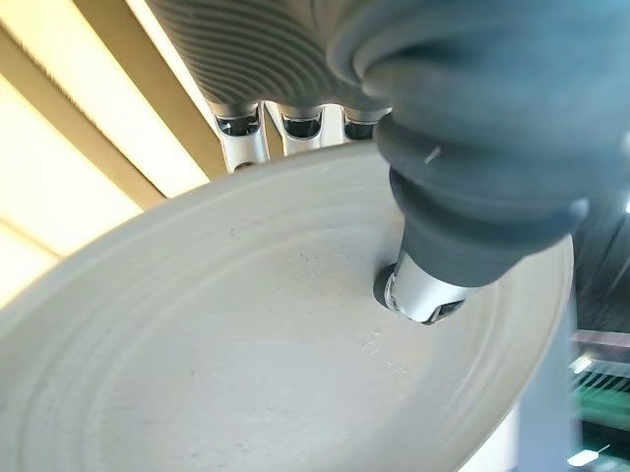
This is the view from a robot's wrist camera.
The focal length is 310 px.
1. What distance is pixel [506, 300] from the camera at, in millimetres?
134 mm
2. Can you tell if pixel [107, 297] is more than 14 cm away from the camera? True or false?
False
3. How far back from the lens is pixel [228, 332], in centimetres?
10.6 cm
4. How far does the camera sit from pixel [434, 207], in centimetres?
6.3 cm
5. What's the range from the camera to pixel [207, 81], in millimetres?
84 mm
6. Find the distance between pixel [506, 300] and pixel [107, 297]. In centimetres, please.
14.5 cm
